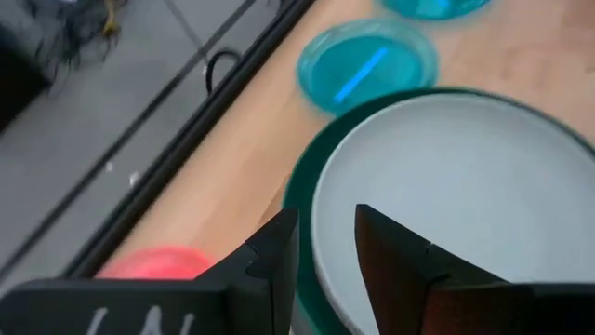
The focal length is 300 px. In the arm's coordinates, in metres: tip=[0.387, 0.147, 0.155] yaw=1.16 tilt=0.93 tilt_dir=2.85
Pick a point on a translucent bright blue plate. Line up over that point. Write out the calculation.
Translucent bright blue plate: pixel (370, 60)
Where the gripper would land: (341, 288)
Error right in the image ≈ 0.053 m
Error up in the image ≈ 0.264 m
Image right, in the arm's axes = (cos(yaw), sin(yaw)) = (cos(1.16), sin(1.16)) = (0.399, 0.917)
Image up, in the arm's axes = (-sin(yaw), cos(yaw)) = (-0.917, 0.399)
Move = error right × image right + error up × image up = 0.053 × (0.399, 0.917) + 0.264 × (-0.917, 0.399) = (-0.221, 0.154) m
New position = tip + move = (0.387, 0.147) + (-0.221, 0.154) = (0.166, 0.301) m
Distance to move = √((-0.221)² + 0.154²) = 0.269 m
Lined up already (within 0.02 m)? 0.269 ≥ 0.02, so no
